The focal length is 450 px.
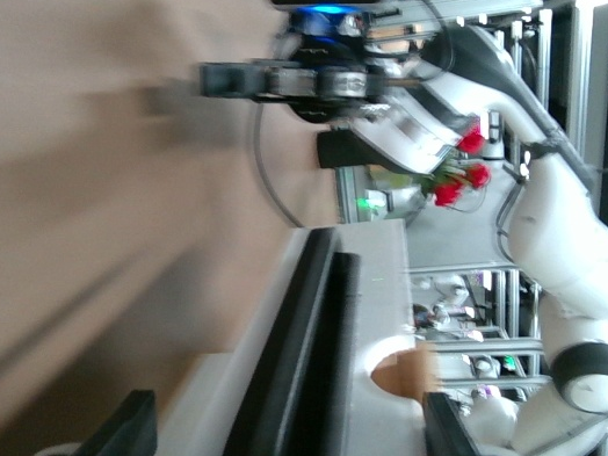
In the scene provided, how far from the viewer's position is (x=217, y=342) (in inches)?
17.86

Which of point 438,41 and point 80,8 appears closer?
point 80,8

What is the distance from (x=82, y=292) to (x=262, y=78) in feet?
0.678

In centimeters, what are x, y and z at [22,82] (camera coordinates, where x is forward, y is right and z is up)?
(23.6, -14.6, 7.5)

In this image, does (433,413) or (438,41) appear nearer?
(433,413)

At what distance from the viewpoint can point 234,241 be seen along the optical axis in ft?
1.727

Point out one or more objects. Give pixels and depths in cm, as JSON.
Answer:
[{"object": "handle", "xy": [294, 386], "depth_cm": 16.9}]

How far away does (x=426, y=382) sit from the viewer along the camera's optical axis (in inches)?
13.09

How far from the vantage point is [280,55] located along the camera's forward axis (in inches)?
15.25

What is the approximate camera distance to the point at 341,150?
3.606 ft

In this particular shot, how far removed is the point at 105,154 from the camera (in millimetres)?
299

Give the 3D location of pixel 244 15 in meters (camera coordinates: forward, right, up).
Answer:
(0.637, -0.084, 0.300)

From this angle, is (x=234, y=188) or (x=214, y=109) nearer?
(x=214, y=109)

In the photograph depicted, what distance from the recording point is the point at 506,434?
0.749 m

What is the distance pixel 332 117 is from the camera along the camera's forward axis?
1.340 ft

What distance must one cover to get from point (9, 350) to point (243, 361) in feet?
0.381

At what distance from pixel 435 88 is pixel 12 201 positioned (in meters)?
0.395

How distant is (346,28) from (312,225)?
693mm
